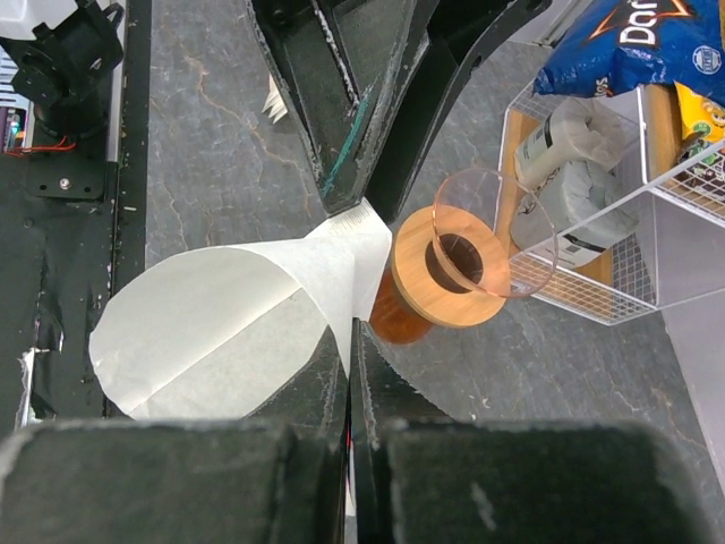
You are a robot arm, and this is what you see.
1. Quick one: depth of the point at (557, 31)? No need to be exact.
35 inches, roughly.
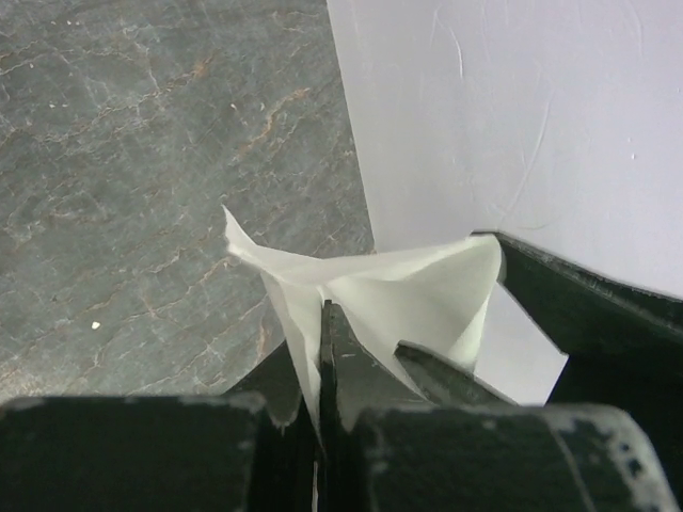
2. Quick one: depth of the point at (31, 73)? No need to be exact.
15 inches, roughly.
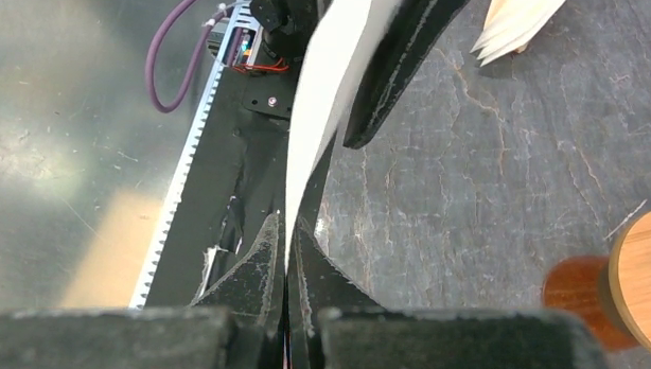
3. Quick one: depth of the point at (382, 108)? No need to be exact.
5 inches, roughly.
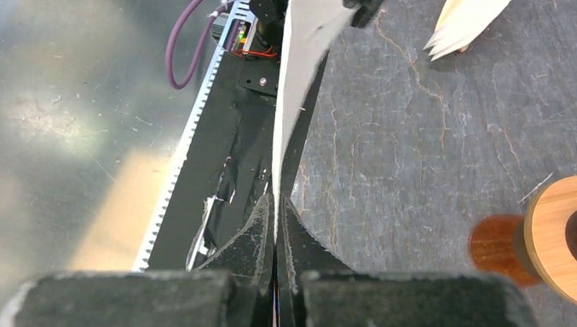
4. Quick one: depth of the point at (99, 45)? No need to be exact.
20 inches, roughly.
